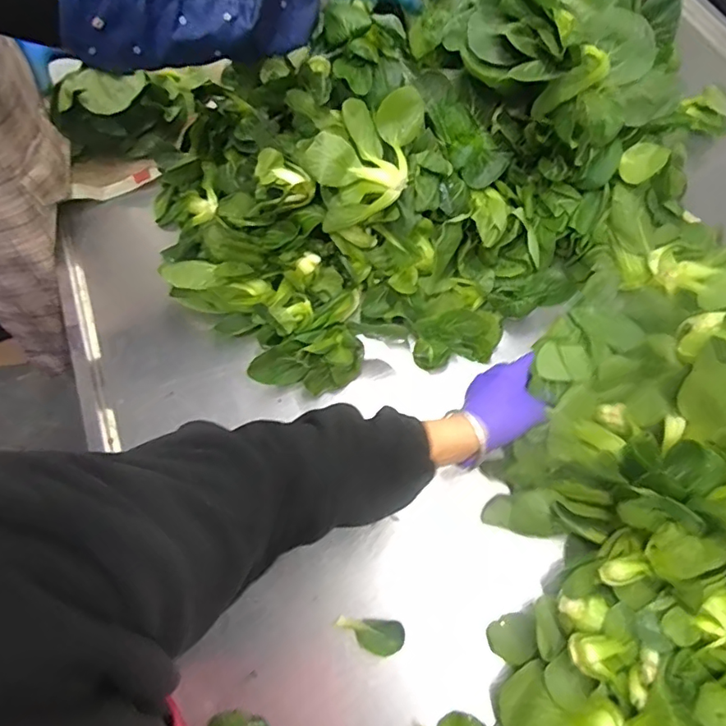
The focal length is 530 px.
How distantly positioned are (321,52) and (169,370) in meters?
0.437

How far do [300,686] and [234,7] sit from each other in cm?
65.8

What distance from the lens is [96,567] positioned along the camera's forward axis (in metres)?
0.222

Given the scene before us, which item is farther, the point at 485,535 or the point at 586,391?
the point at 485,535

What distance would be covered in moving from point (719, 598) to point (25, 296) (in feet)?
2.801

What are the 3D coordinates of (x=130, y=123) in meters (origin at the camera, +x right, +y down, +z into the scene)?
(-0.333, -0.344, 0.765)

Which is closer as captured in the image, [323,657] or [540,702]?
[540,702]

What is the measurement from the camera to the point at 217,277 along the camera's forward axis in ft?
2.059

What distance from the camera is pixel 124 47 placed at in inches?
18.67

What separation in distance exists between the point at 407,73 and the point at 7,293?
592 mm

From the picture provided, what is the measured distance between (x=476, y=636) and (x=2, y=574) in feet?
1.658

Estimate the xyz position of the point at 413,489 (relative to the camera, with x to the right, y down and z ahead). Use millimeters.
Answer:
(45, 113, 478)

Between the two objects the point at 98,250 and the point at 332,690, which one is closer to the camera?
the point at 332,690

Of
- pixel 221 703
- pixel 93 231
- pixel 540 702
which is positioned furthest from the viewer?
pixel 93 231

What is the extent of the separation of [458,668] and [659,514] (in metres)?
0.254

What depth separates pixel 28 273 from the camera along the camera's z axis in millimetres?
697

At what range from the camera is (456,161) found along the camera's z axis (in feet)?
2.093

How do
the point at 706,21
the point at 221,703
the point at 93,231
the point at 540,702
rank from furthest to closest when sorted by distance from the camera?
the point at 706,21
the point at 93,231
the point at 221,703
the point at 540,702

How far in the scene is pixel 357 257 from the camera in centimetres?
65.4

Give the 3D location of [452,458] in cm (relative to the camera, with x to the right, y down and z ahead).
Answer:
(8.7, 9.2, 51.4)

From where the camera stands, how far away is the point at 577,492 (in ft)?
1.788

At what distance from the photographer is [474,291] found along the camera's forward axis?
664mm

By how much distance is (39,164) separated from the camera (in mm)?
661
